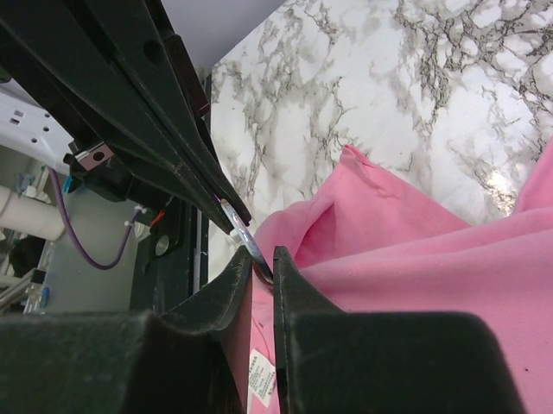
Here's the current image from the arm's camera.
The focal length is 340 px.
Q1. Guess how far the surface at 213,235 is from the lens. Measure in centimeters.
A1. Roughly 42.1 cm

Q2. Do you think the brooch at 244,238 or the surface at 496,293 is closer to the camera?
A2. The brooch at 244,238

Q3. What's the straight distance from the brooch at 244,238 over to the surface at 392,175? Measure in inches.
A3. Roughly 7.3 in

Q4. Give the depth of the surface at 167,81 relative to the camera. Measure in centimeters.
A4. Roughly 14.0 cm

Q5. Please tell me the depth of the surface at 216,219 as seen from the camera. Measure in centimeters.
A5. Roughly 15.1 cm

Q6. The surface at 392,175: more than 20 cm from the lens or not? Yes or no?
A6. Yes

